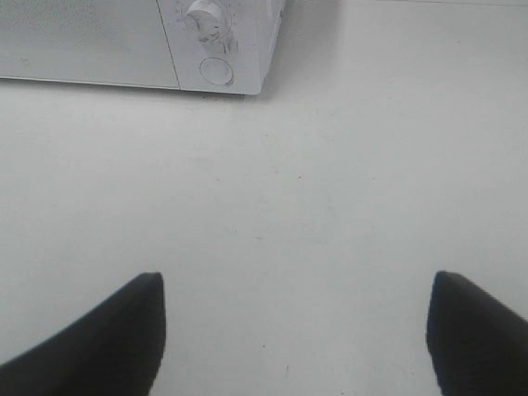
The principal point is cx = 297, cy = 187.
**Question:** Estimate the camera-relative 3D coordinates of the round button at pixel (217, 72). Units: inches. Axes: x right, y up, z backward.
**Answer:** -3.4, 4.8, -19.8

